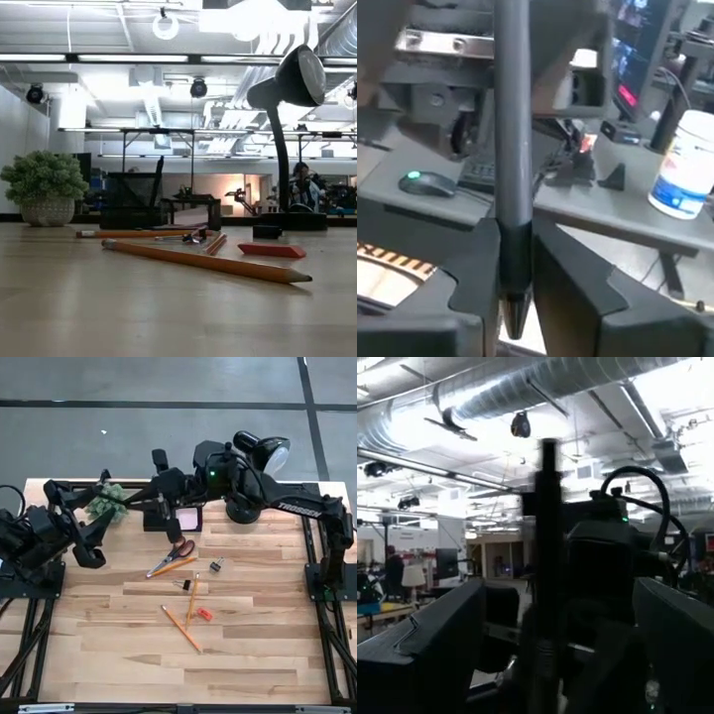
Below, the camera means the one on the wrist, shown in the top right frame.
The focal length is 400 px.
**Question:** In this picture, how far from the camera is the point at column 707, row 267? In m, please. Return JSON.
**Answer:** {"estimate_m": 2.756}

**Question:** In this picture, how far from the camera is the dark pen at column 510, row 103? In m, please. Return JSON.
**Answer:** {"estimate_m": 0.099}

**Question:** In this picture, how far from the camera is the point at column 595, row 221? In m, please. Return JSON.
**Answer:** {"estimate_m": 0.835}

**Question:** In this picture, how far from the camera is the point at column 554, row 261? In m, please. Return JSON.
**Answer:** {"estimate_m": 0.082}

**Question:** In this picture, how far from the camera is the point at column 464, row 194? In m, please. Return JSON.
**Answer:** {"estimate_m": 0.913}

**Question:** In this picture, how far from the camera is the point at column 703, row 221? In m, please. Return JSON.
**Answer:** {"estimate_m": 0.934}

